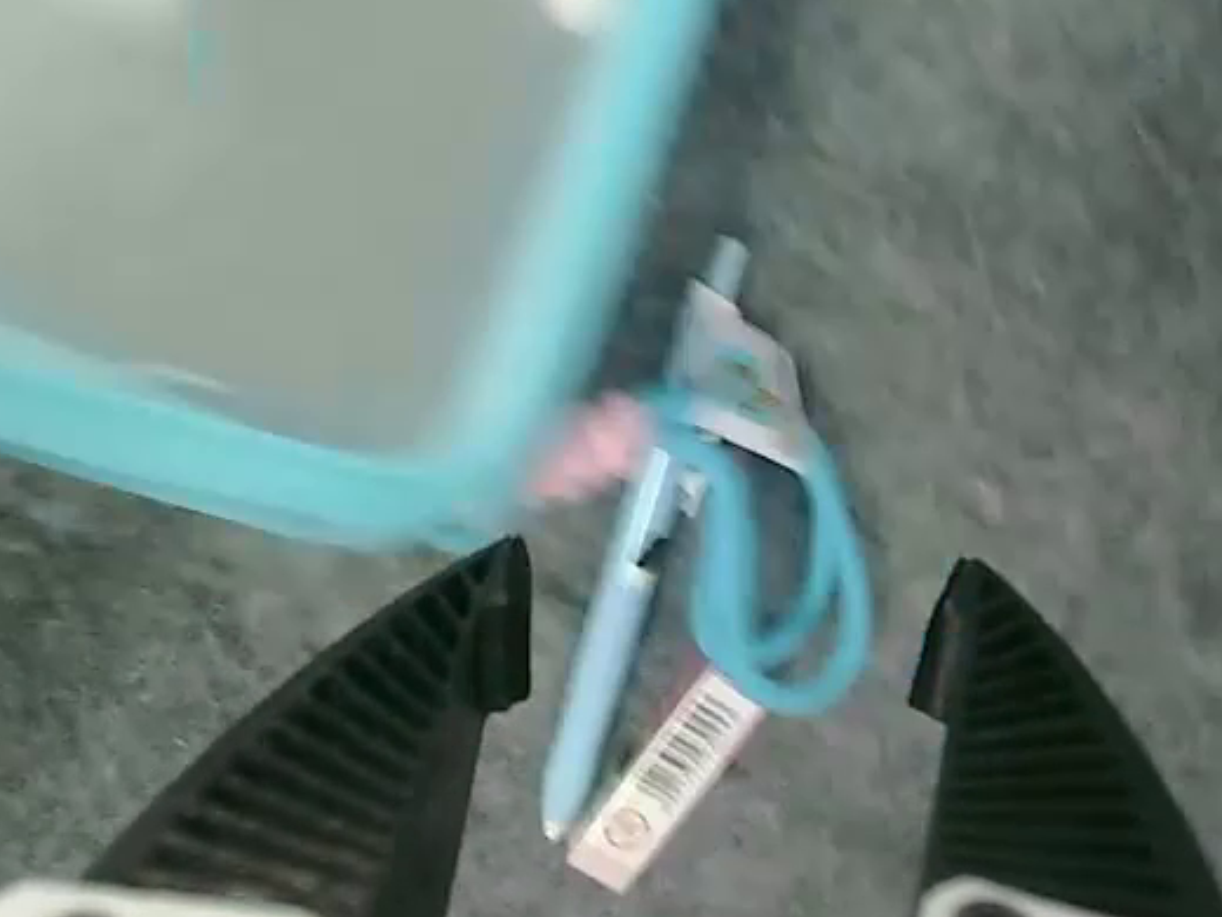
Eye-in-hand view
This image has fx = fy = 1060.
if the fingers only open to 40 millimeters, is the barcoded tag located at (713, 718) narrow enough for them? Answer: yes
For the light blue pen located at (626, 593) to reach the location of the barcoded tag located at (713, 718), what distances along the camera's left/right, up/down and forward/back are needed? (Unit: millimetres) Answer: 20 millimeters right, 29 millimeters down, 6 millimeters forward
